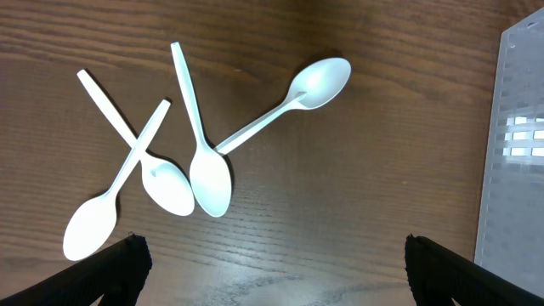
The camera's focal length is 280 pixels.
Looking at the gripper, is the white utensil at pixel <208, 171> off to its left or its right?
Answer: left
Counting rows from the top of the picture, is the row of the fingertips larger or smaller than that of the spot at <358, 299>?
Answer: smaller
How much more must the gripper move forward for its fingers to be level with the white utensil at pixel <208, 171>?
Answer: 15.4 centimetres
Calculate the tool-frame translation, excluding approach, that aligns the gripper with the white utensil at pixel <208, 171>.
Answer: left: 6.1 centimetres / down: 5.6 centimetres
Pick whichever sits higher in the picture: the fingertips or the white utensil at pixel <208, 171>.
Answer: the white utensil at pixel <208, 171>
